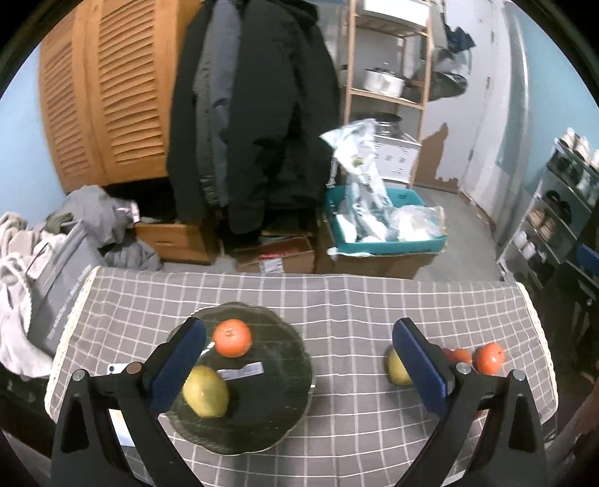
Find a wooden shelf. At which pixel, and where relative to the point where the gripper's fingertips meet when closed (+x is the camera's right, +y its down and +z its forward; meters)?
(385,97), offset (0.300, -0.567, 0.485)

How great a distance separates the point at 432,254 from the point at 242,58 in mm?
761

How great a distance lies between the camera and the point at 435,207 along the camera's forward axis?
0.562 metres

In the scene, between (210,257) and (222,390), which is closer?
(222,390)

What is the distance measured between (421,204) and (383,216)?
21.4 cm

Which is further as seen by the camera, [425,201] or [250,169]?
[425,201]

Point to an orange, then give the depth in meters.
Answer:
(232,336), 0.323 meters

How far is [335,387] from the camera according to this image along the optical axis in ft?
0.959

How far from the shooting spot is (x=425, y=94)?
1.900 ft

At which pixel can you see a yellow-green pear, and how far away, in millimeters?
(205, 392), 251 millimeters

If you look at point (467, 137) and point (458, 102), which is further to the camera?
point (467, 137)

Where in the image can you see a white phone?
(113, 368)

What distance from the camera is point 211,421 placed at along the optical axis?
257 mm

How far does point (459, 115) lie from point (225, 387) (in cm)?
203.2

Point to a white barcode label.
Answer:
(242, 372)

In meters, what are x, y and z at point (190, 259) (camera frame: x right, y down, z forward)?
(-0.457, 0.027, 0.902)

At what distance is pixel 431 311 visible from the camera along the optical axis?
41.0cm

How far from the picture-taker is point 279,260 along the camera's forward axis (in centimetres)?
78.8

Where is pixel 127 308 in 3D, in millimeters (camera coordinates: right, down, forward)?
(-362, 118, 378)

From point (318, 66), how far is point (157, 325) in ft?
2.393

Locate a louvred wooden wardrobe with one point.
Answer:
(100, 97)

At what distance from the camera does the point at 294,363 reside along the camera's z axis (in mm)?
315

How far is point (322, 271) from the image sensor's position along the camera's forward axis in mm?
771
